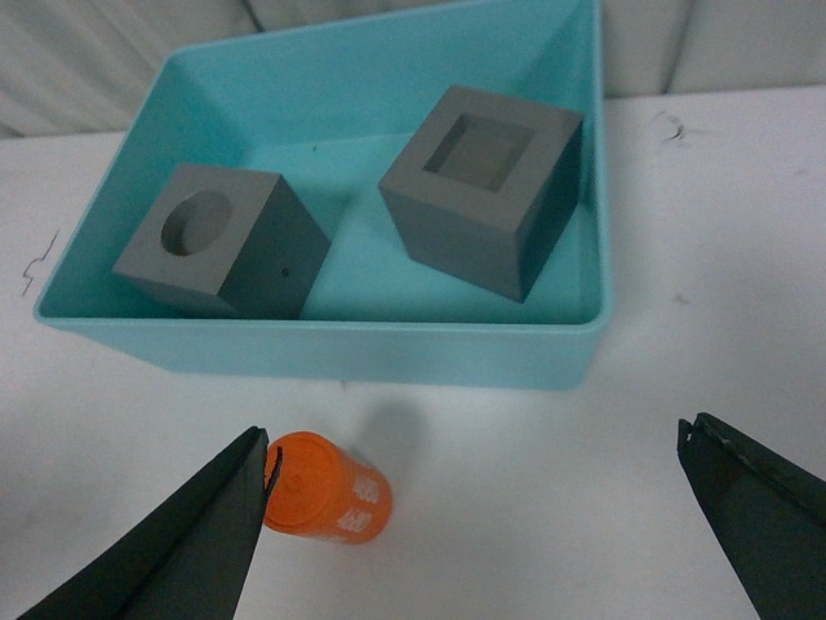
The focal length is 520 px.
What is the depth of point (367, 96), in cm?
40.4
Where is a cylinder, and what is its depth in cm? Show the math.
Location: (324, 488)
Opposite edges: (321, 538), (335, 446)
Size in the image = √((335 − 321)² + (538 − 446)²) = 93 px
Actual size ≈ 4.4 cm
Depth = focal length × actual size / size in the image = 520 × 4.4 / 93 = 24.6 cm
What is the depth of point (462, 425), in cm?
31.1
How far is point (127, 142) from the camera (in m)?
0.358
